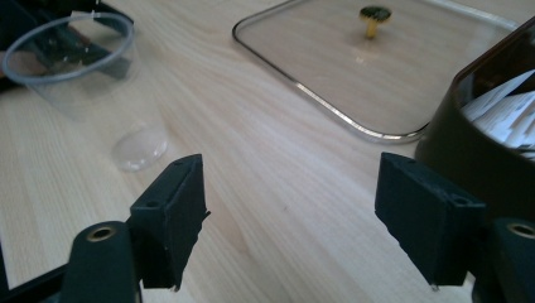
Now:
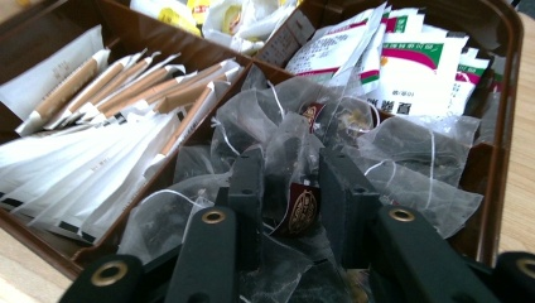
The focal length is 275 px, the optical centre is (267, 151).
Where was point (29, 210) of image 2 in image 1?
out of view
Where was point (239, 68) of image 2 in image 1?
out of view
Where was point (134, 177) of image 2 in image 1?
out of view
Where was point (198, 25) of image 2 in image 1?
out of view
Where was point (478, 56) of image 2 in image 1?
out of view
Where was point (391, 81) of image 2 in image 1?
out of view
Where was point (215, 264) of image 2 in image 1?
on the gripper
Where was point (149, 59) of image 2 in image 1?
out of view
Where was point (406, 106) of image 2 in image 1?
out of view
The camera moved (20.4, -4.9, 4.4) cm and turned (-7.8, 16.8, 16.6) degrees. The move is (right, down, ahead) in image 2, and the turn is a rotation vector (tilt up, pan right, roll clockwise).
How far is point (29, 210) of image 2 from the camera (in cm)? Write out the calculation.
Match in image 1: out of view, so can't triangulate
Depth ≈ 10.9 cm
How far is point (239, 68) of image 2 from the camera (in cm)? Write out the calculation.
Match in image 1: out of view, so can't triangulate
Depth ≈ 14.9 cm
